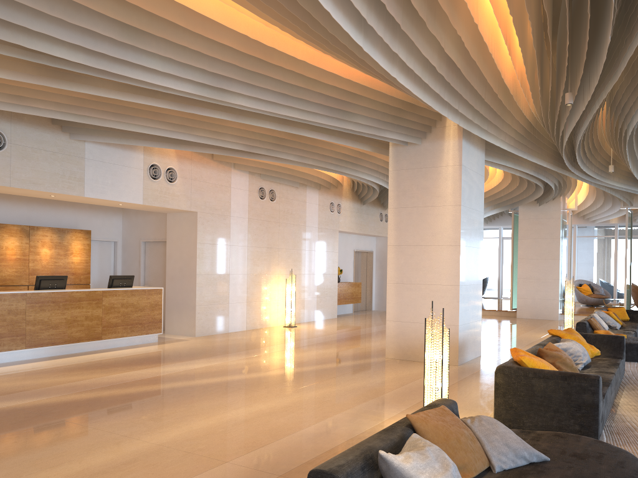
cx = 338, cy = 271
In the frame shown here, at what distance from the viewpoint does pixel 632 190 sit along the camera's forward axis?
13.8 metres

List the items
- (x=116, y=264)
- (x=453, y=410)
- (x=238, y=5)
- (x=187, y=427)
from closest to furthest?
(x=453, y=410) → (x=187, y=427) → (x=238, y=5) → (x=116, y=264)

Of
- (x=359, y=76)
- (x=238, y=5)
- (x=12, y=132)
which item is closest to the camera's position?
(x=238, y=5)

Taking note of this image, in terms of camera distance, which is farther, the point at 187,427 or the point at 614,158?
the point at 614,158

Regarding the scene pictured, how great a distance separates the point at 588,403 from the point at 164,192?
27.9 feet

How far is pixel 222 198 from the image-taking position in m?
12.1

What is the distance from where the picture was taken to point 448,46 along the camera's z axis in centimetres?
577

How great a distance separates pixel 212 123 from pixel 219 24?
10.5 feet

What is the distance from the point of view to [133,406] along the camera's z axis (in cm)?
579

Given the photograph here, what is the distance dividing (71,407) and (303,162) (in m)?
6.36

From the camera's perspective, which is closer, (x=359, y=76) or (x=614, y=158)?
(x=359, y=76)

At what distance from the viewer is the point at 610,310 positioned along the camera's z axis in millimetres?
13486

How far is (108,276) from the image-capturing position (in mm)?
12749

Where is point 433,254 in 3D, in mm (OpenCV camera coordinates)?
(1525, -265, 8795)

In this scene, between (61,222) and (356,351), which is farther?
(61,222)

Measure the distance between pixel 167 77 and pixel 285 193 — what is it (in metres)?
7.86

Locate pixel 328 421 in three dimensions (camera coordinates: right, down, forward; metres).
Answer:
(-0.10, 1.46, 5.38)

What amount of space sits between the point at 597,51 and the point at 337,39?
2.77 metres

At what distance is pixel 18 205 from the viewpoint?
10843 millimetres

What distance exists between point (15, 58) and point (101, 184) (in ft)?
11.9

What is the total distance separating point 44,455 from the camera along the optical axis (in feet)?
14.0

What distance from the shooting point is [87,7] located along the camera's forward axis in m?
5.10

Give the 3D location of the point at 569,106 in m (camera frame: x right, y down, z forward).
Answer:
(3.00, -2.14, 7.19)
